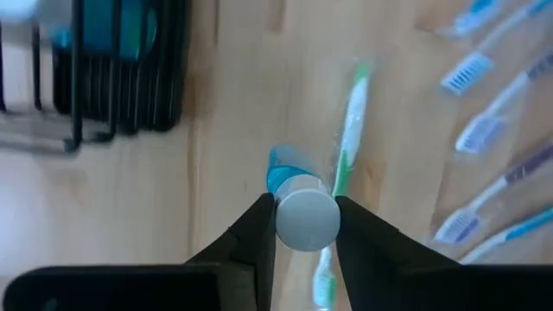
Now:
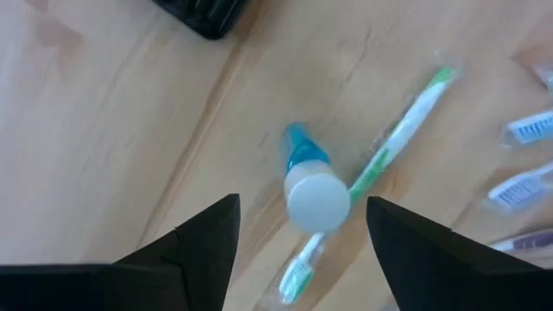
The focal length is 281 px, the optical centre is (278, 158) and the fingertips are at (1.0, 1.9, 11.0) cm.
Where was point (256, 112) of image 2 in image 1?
[229, 165]
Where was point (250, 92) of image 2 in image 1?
[217, 152]
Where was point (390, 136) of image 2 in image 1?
[343, 139]
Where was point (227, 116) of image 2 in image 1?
[209, 178]
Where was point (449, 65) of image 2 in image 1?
[364, 59]
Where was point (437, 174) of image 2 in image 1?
[402, 149]
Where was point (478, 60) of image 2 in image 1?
[386, 45]
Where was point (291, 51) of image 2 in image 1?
[233, 108]
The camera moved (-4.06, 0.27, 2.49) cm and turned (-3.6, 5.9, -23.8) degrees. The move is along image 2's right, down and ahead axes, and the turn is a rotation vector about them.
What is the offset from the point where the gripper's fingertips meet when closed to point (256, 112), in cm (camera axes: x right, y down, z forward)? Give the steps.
In image 1: (229, 165)
Lens distortion: small
Without the rotation = (229, 165) rotated by (3.6, -5.9, 23.8) degrees = (204, 121)
Shift in x = 204 − 256 = -52 px
Pixels from centre = 204 − 278 = -74 px
Depth = (focal length × move right − pixels from centre × move ahead) / shift = (281 × (-4.06) − (-74) × 2.49) / (-52) = (-1140.86 − (-184.26)) / (-52) = -956.6 / (-52) = 18.4 cm
Right of the camera = (x − centre x) × depth / focal length = (256 − 278) × 18.4 / 281 = -1.4 cm
Down from the camera = (y − centre y) × depth / focal length = (112 − 158) × 18.4 / 281 = -3.0 cm
From the fingertips = (right, down, depth) − fingertips = (-1.4, -3.0, 18.4) − (1.0, 1.9, 11.0) = (-2.4, -4.9, 7.4) cm
If I closed now, would that point be between the fingertips? no
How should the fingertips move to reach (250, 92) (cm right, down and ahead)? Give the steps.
In image 1: (217, 152)
Lens distortion: small
Without the rotation = (217, 152) rotated by (3.6, -5.9, 23.8) degrees = (198, 103)
Shift in x = 198 − 250 = -52 px
Pixels from centre = 198 − 278 = -80 px
Depth = (focal length × move right − pixels from centre × move ahead) / shift = (281 × (-4.06) − (-80) × 2.49) / (-52) = (-1140.86 − (-199.2)) / (-52) = -941.66 / (-52) = 18.1 cm
Right of the camera = (x − centre x) × depth / focal length = (250 − 278) × 18.1 / 281 = -1.8 cm
Down from the camera = (y − centre y) × depth / focal length = (92 − 158) × 18.1 / 281 = -4.3 cm
From the fingertips = (right, down, depth) − fingertips = (-1.8, -4.3, 18.1) − (1.0, 1.9, 11.0) = (-2.8, -6.2, 7.1) cm
If I closed now, would that point be between the fingertips? no
